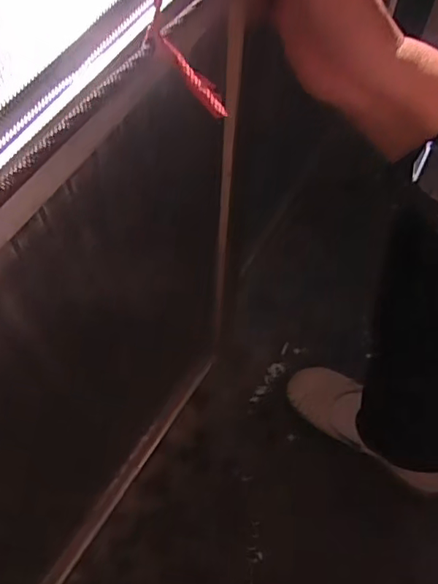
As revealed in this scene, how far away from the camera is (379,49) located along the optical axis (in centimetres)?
32.2

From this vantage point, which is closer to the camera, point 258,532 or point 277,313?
point 258,532

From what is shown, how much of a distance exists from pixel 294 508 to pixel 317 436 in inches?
4.25

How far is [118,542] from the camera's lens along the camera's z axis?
28.84 inches

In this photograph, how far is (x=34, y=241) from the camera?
28.6 centimetres

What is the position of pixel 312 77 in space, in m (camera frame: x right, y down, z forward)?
(0.053, -0.123, 0.330)

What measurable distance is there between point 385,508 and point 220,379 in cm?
28.3

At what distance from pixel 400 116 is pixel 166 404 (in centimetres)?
51.4

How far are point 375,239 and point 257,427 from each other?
1.307ft

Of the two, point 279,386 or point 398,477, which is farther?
point 279,386

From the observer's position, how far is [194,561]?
2.400 ft

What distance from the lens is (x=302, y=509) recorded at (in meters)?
0.76

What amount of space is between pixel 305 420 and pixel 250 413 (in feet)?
0.27

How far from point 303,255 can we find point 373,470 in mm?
369

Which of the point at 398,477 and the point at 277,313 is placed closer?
the point at 398,477

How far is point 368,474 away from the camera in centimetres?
76.7

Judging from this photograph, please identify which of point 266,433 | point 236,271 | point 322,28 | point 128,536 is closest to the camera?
point 322,28

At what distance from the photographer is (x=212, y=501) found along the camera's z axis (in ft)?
2.51

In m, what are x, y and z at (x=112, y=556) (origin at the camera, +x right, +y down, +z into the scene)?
(-0.144, 0.359, 0.724)

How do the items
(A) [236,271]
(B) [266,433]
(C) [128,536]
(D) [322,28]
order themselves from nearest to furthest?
(D) [322,28]
(C) [128,536]
(B) [266,433]
(A) [236,271]

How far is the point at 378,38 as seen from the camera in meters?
0.32

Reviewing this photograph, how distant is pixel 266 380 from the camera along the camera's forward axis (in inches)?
33.30

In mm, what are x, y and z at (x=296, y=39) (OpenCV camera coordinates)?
(42, -140, 320)
